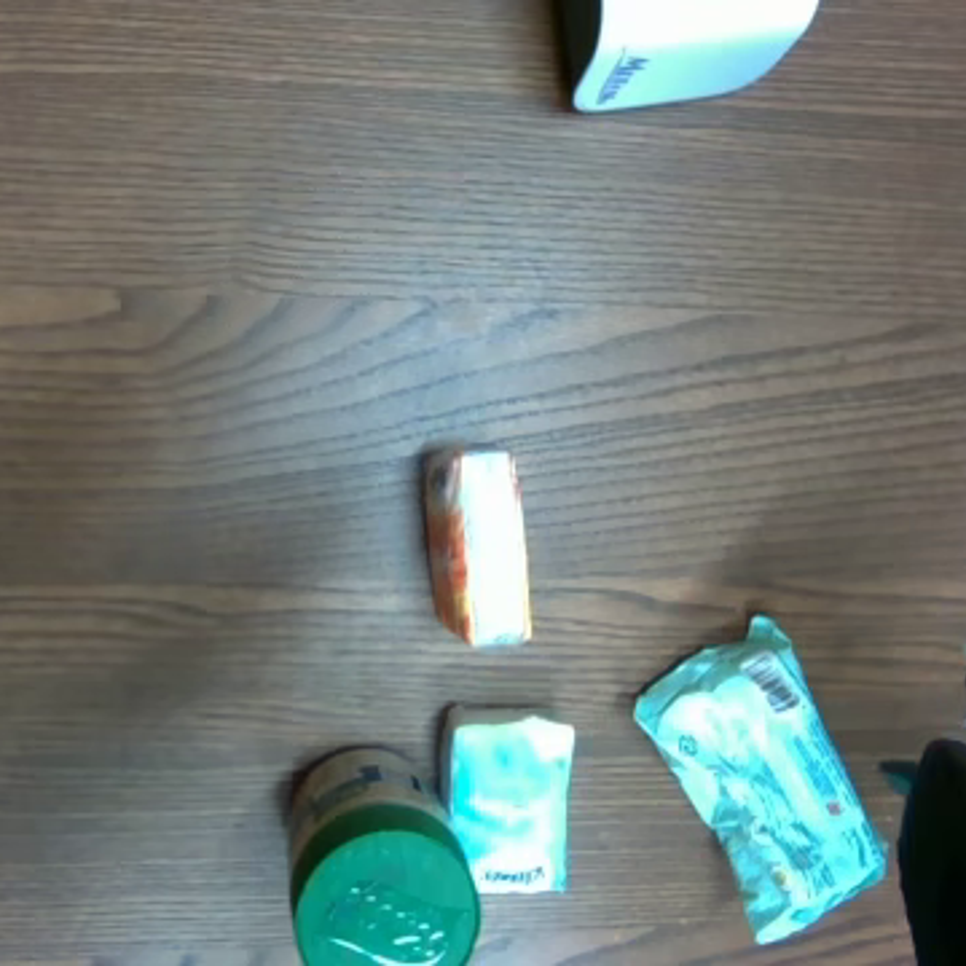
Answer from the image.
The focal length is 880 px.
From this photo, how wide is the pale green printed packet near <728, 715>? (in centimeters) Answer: Looks like 6.3 cm.
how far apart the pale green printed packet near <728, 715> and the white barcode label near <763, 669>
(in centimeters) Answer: Roughly 2.5 cm in a straight line.
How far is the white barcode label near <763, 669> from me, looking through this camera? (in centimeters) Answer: It's about 37.3 cm away.
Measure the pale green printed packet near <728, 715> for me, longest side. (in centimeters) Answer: 11.8 cm or so.
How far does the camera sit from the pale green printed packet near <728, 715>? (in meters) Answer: The camera is 0.370 m from the pale green printed packet near <728, 715>.
